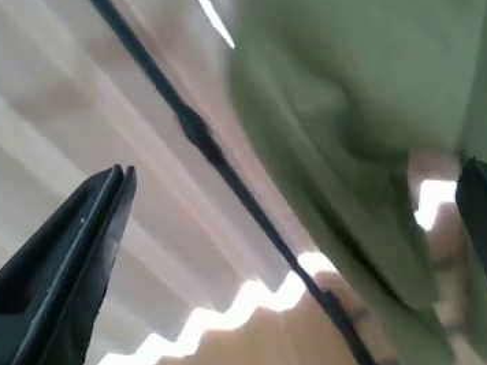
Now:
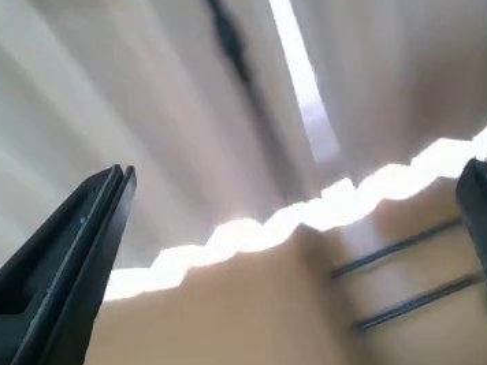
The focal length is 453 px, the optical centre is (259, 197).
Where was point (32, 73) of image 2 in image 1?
[31, 174]
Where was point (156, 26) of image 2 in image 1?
[137, 117]
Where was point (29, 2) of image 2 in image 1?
[21, 114]
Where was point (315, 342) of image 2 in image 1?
out of view
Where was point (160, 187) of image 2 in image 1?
[165, 259]
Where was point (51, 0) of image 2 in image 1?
[40, 110]
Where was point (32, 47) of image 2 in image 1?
[28, 152]
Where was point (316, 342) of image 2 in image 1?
out of view
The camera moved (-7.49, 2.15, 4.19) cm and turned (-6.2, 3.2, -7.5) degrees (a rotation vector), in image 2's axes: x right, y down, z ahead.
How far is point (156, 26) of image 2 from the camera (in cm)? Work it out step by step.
In image 1: (137, 117)
Lens distortion: small
Corrected for the turn = (137, 117) rotated by (6.2, -3.2, 7.5) degrees = (121, 46)
Shift in x = 121 − 156 = -35 px
Pixels from centre = 121 − 259 = -138 px
Depth = (focal length × move right − pixels from centre × move ahead) ÷ shift = (453 × (-7.49) − (-138) × 4.19) ÷ (-35) = (-3392.97 − (-578.22)) ÷ (-35) = -2814.75 ÷ (-35) = 80.4 cm
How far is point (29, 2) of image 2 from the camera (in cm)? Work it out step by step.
In image 1: (21, 114)
Lens distortion: small
Corrected for the turn = (21, 114) rotated by (6.2, -3.2, 7.5) degrees = (-3, 24)
Shift in x = -3 − 29 = -32 px
Pixels from centre = -3 − 259 = -262 px
Depth = (focal length × move right − pixels from centre × move ahead) ÷ shift = (453 × (-7.49) − (-262) × 4.19) ÷ (-32) = (-3392.97 − (-1097.78)) ÷ (-32) = -2295.19 ÷ (-32) = 71.7 cm
